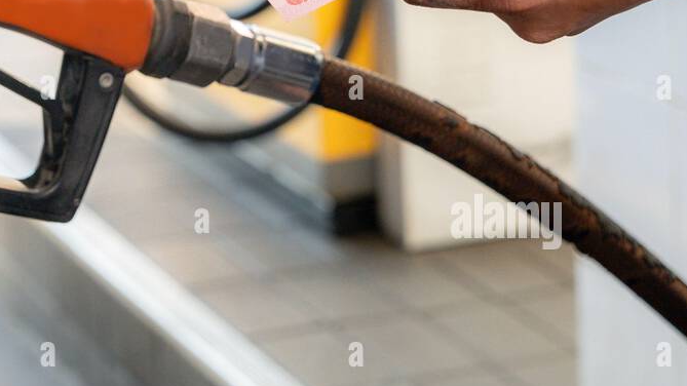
Estimate the distance from the camera to the metal hose coupling. [metres] Use a full sentence. In camera coordinates, the metal hose coupling has a depth of 0.982 meters.
Which of pixel (507,174) or pixel (664,85) is the shorter distance from the camera? Use a full sentence. Between pixel (507,174) and pixel (664,85), the one closer to the camera is pixel (507,174).
Which one is less deep in the scene, the black fuel hose at (533,193) or pixel (673,60)? Use a full sentence. Comparing the black fuel hose at (533,193) and pixel (673,60), the smaller distance from the camera belongs to the black fuel hose at (533,193).
